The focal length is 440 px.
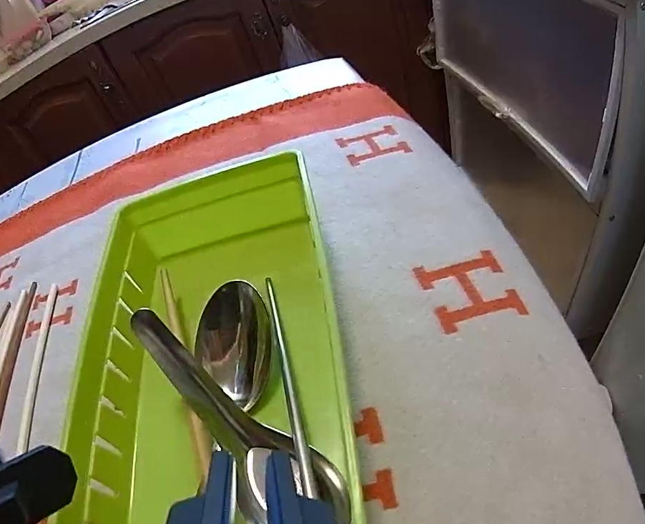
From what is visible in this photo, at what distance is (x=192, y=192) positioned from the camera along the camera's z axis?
0.835 ft

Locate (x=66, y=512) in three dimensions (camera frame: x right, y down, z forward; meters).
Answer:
(-0.097, 0.093, 0.126)

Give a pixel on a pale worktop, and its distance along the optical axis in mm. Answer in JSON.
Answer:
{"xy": [133, 11], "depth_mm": 773}

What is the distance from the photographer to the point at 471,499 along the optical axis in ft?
0.474

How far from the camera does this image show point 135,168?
0.385 meters

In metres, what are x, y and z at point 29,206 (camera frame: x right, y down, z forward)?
(-0.330, -0.080, 0.423)

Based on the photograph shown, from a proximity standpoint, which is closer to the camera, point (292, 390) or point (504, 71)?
point (292, 390)

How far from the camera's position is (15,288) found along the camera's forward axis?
310 mm

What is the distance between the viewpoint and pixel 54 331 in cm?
25.8

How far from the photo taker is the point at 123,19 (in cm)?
78.0

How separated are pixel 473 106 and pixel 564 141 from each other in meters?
0.366

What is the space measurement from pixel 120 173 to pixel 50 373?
22.3 cm

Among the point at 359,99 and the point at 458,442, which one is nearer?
the point at 458,442

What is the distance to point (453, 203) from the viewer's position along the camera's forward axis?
26.1cm

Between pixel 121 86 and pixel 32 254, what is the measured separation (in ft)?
2.304

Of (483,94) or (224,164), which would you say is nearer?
(224,164)

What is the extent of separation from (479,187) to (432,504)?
3.260 feet

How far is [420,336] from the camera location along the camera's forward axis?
0.658 feet
